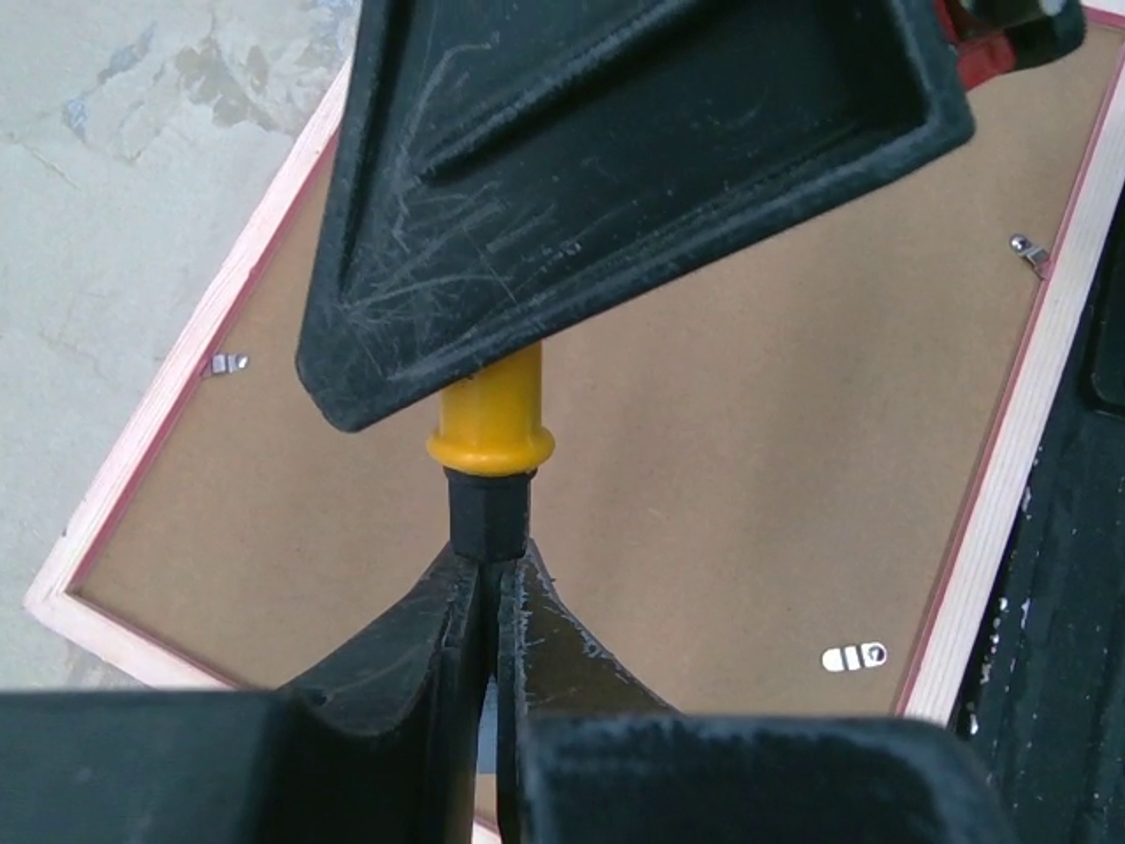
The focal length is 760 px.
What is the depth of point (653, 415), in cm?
31.3
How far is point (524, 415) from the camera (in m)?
0.12
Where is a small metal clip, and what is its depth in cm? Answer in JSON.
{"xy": [1025, 247], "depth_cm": 31.6}
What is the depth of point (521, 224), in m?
0.09
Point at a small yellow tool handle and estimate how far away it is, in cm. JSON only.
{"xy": [491, 440], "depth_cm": 11.4}
